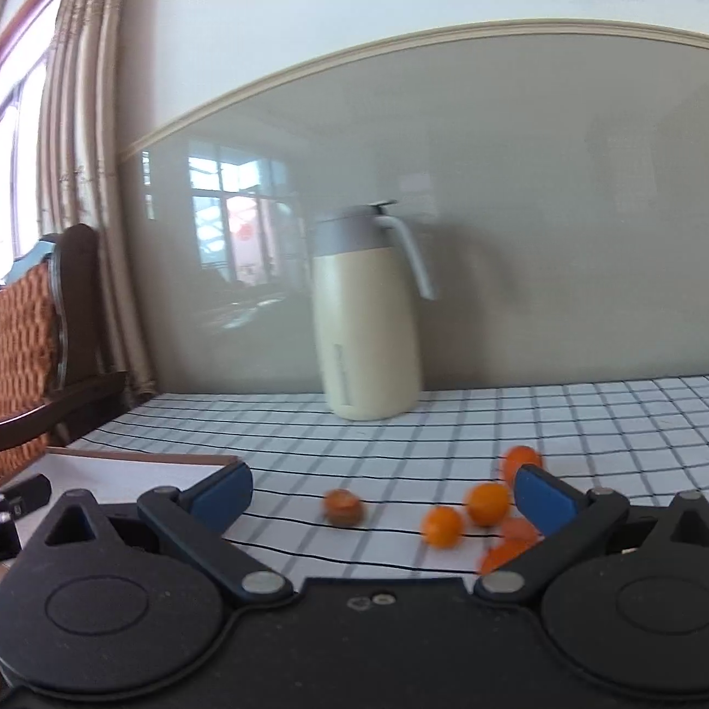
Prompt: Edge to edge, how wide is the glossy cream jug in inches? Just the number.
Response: 5.2

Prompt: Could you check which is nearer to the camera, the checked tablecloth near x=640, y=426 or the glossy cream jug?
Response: checked tablecloth

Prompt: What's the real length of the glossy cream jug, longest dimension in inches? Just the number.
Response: 10.7

